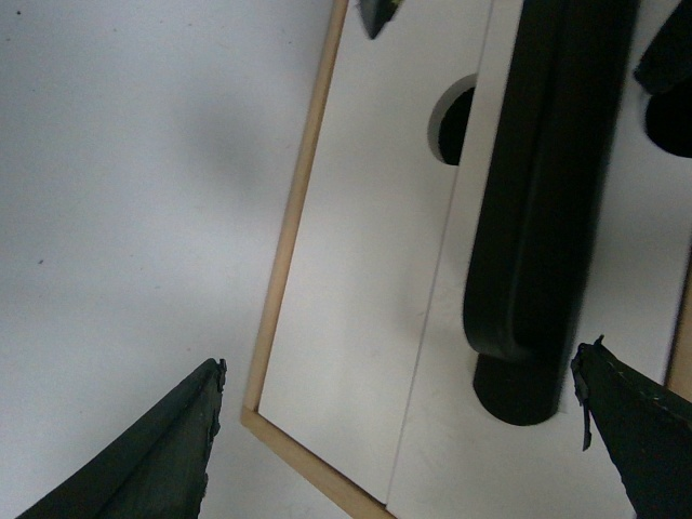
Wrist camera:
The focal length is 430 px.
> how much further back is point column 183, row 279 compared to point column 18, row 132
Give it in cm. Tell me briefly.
Around 5.2 cm, I think.
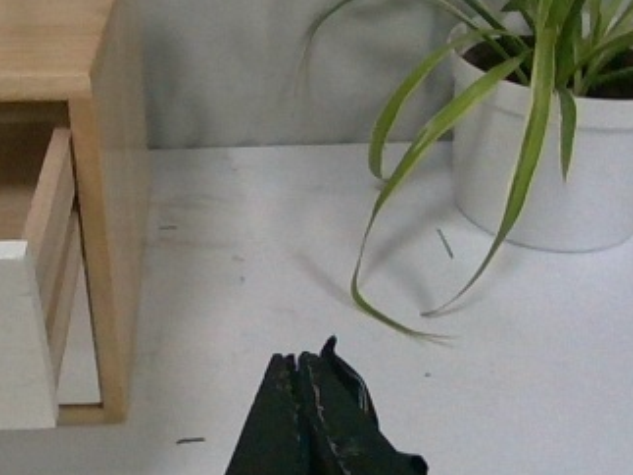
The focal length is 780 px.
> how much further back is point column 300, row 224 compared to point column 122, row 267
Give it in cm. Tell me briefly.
Around 20.4 cm, I think.
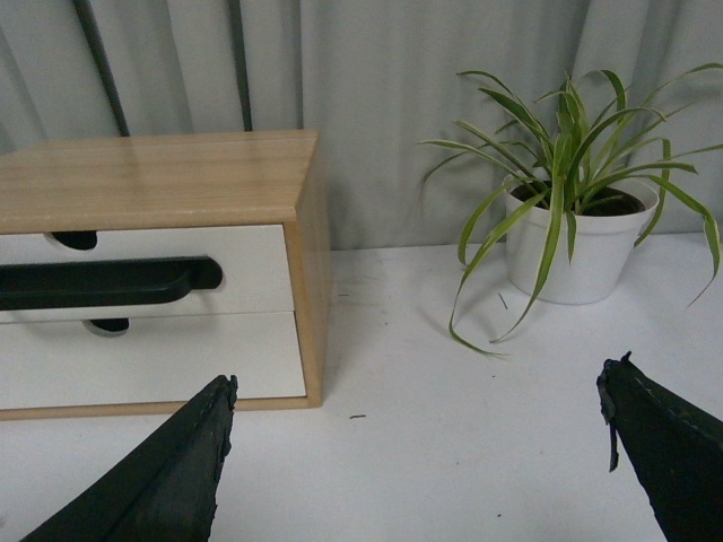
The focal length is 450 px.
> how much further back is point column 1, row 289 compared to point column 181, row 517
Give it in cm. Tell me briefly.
Around 24.9 cm, I think.
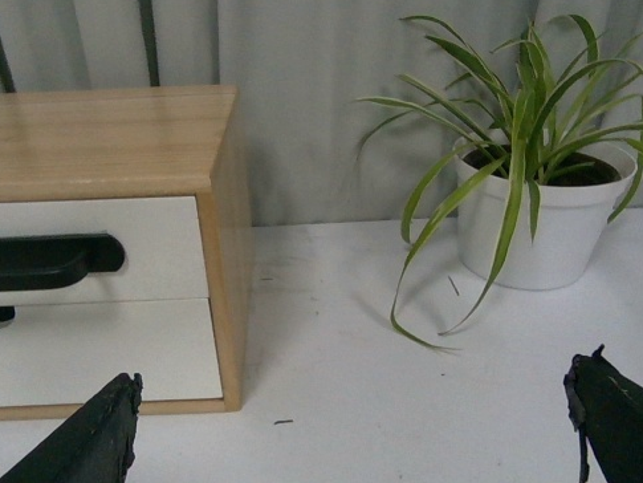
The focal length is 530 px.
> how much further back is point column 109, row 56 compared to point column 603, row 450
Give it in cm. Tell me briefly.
Around 46.9 cm, I think.
